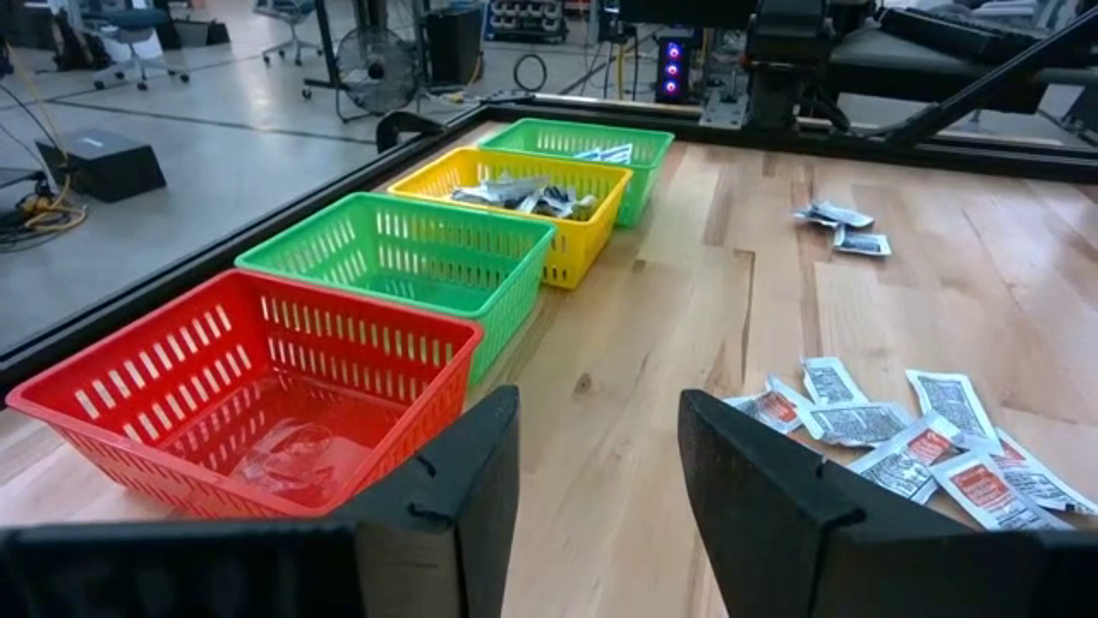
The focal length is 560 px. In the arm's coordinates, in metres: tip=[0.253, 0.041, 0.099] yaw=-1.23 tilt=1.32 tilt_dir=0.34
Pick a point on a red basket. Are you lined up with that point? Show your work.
Red basket: at (258, 395)
Spot straight below the gripper: below the picture
Offset right in the picture ≈ -0.176 m
Offset up in the picture ≈ 0.149 m
Picture right, in the arm's axes = (cos(yaw), sin(yaw)) = (cos(-1.23), sin(-1.23)) = (0.334, -0.942)
Picture up, in the arm's axes = (-sin(yaw), cos(yaw)) = (0.942, 0.334)
Move = offset right * picture right + offset up * picture up = -0.176 * (0.334, -0.942) + 0.149 * (0.942, 0.334) = (0.082, 0.216) m
Goal = tip + move = (0.253, 0.041) + (0.082, 0.216) = (0.335, 0.257) m
Distance to move = sqrt(0.082^2 + 0.216^2) = 0.231 m
Lined up (within 0.02 m)? 0.231 >= 0.02, so no
